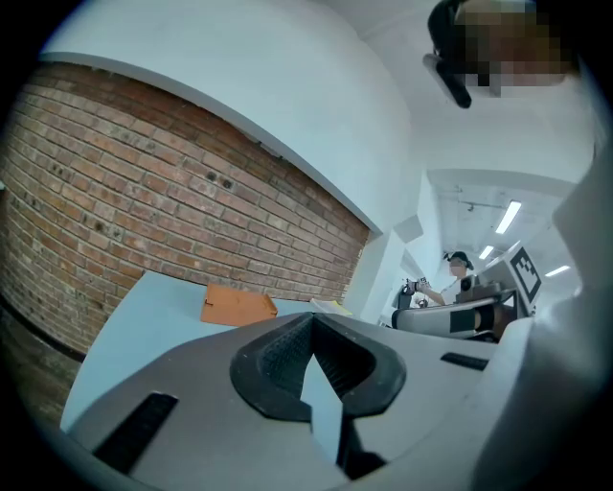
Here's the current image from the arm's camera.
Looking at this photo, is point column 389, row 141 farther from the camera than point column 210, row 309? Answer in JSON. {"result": true}
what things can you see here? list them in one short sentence there's a brick wall, a light blue table, a flat orange object, gripper jaws, ceiling lights, and a person in a dark cap in the background.
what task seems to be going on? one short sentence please it looks like a gripper is being held over a table, maybe to pick up the flat orange object, but the exact task isn't clear.
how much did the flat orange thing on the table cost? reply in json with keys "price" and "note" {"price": null, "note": "can't tell the price from the photo"}
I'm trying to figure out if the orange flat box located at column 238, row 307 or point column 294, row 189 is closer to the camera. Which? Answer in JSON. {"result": "orange flat box located at column 238, row 307"}
